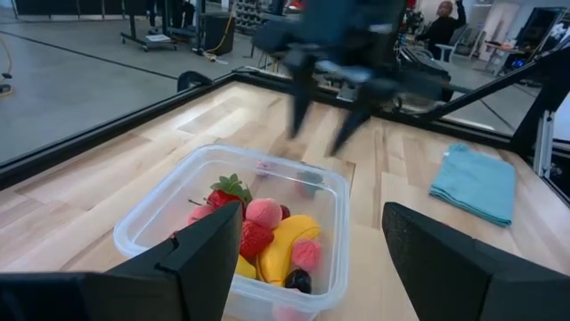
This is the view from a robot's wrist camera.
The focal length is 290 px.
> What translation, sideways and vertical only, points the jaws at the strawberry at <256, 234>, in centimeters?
4.2 left and 10.9 down
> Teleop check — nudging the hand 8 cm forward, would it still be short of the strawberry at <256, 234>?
Yes.
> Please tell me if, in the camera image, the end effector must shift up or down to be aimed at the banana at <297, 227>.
down
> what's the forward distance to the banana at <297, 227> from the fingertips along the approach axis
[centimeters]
17.0
